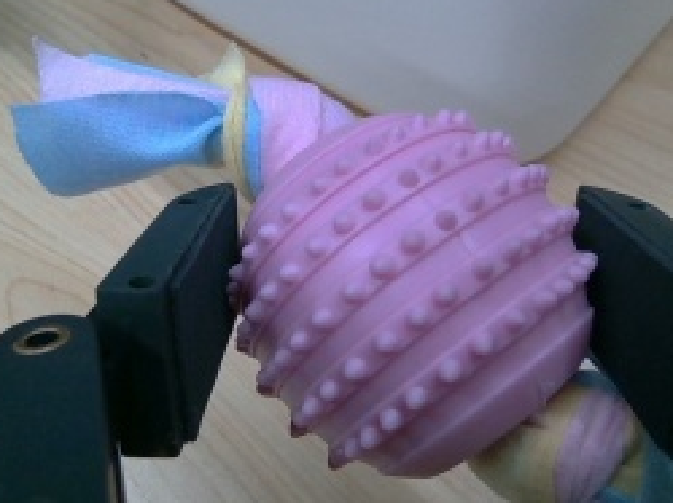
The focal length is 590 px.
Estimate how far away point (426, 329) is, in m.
0.07
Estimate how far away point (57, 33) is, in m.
0.29
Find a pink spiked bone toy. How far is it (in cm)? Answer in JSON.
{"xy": [410, 273], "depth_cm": 7.3}
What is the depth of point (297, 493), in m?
0.16
